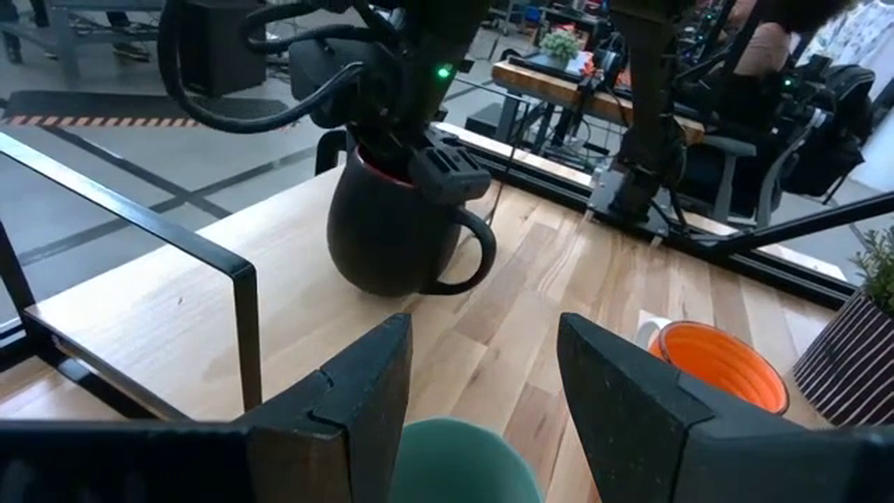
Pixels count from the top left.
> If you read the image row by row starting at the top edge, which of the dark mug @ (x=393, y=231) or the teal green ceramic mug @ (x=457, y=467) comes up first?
the dark mug
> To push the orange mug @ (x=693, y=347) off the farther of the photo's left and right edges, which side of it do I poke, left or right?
right
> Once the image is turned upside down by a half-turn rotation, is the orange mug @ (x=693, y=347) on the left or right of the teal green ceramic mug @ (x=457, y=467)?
left
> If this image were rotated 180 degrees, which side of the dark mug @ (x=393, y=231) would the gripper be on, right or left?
left
